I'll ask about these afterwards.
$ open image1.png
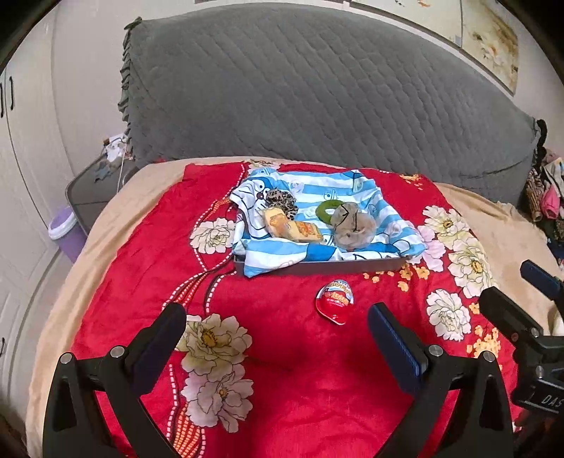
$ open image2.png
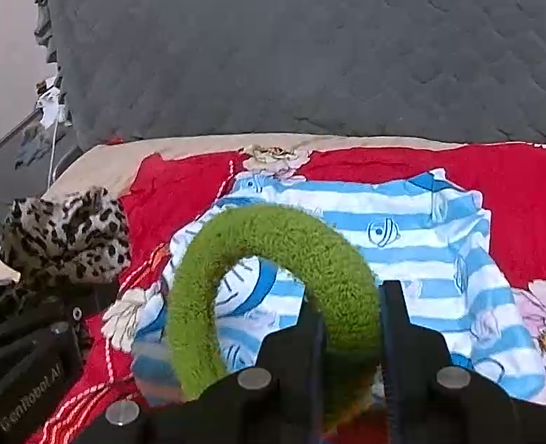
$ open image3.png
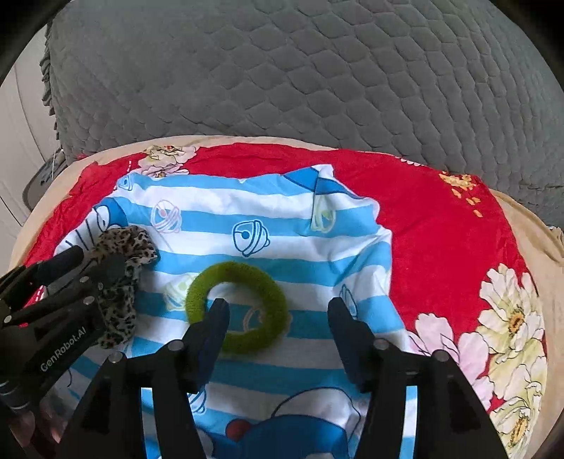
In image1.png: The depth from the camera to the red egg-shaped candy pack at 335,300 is 29 cm.
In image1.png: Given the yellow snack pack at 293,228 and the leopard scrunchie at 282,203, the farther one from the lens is the leopard scrunchie.
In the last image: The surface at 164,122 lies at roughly 34 cm from the camera.
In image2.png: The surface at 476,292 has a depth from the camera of 34 cm.
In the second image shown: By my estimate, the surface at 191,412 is 7 cm from the camera.
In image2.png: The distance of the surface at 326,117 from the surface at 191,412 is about 65 cm.
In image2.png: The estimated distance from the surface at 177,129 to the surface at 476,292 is 62 cm.
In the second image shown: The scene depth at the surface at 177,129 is 79 cm.
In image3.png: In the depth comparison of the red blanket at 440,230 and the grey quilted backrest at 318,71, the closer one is the red blanket.
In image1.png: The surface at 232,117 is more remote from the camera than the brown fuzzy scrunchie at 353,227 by 22 cm.
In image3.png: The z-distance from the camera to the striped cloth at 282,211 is 19 cm.
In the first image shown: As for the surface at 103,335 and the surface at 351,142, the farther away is the surface at 351,142.
